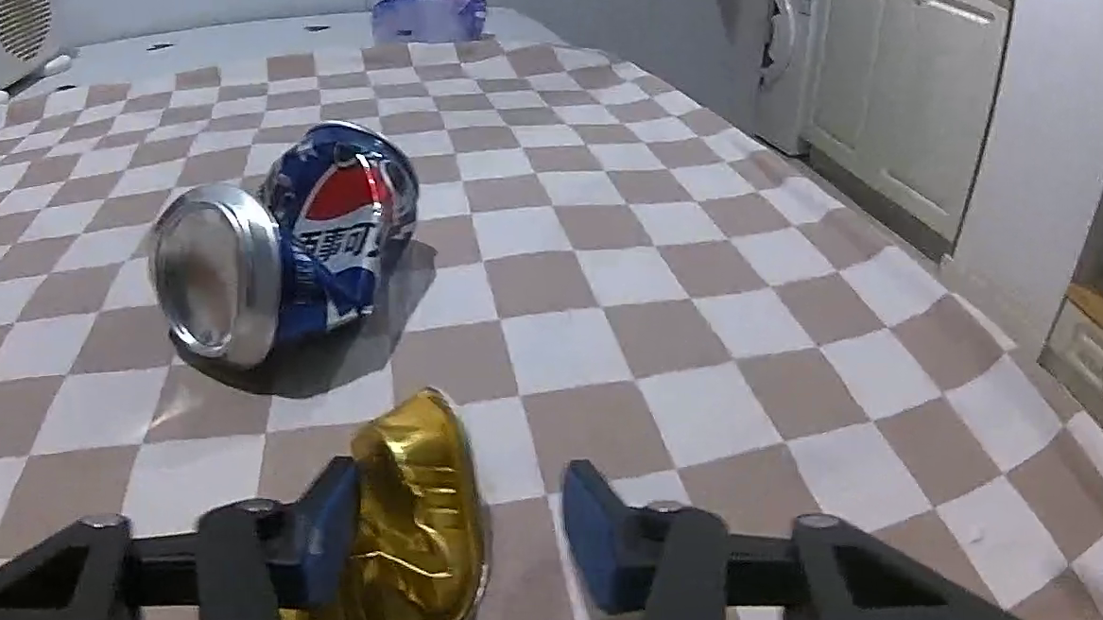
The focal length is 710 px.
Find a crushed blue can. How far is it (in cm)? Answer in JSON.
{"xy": [251, 276], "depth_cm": 20.1}
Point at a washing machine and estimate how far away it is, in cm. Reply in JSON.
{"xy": [792, 55], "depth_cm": 233.3}
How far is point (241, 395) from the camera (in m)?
0.213
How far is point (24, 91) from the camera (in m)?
0.589
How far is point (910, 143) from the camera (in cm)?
183.4
